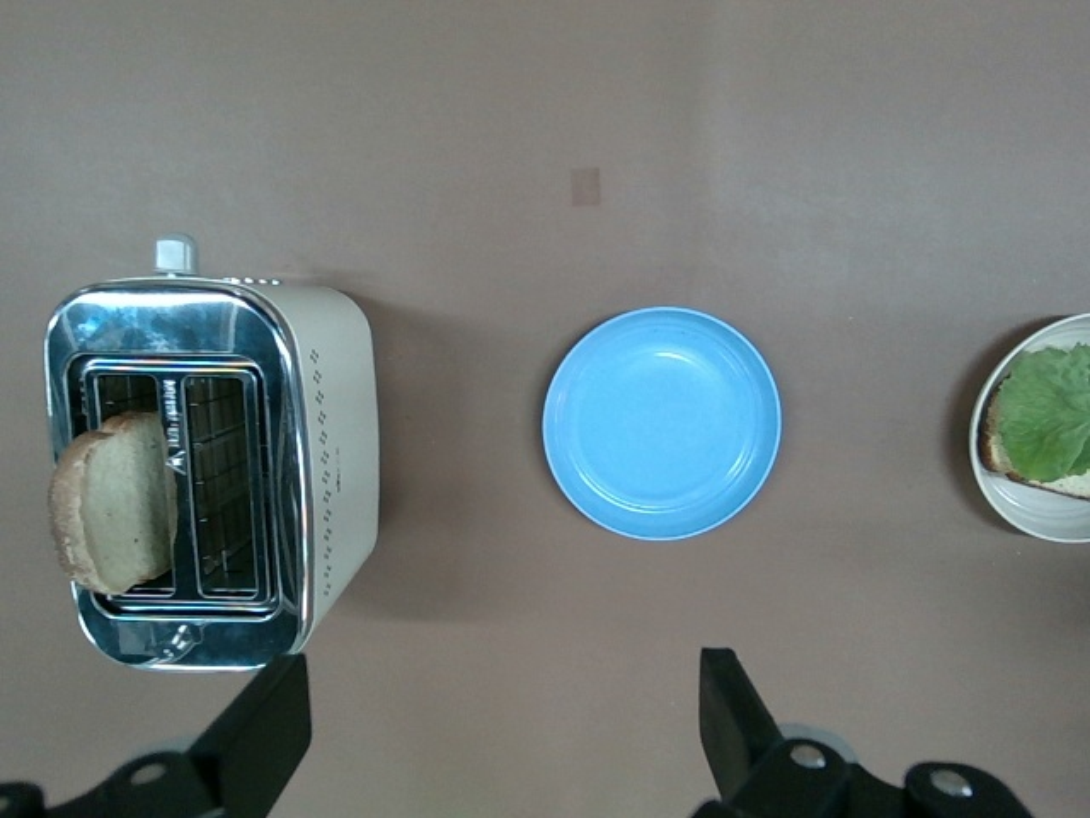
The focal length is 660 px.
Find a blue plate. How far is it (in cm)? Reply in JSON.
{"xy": [659, 426], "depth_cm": 57.0}
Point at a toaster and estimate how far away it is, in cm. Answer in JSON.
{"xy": [256, 367], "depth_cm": 38.4}
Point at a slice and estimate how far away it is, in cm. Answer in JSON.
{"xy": [111, 489], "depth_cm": 37.8}
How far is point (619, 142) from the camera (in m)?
0.532
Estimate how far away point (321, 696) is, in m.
0.624
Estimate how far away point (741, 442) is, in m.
0.568
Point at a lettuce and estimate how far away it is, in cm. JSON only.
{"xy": [1043, 396], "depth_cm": 54.6}
